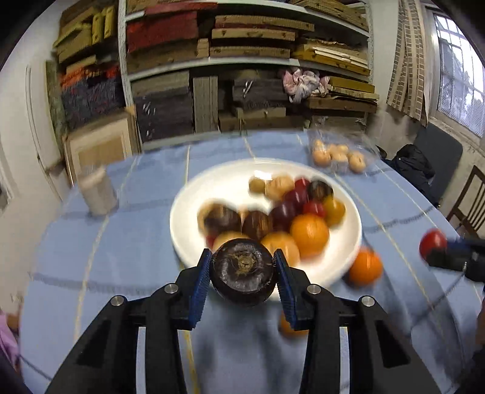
If the small red tomato at (314, 207) tows the dark brown round fruit at (221, 219) behind it, which way is the pair heading in the image, right or left?
right

To shift the view from the small red tomato at (314, 207) toward the dark brown round fruit at (221, 219), should the camera pan left or right?
left

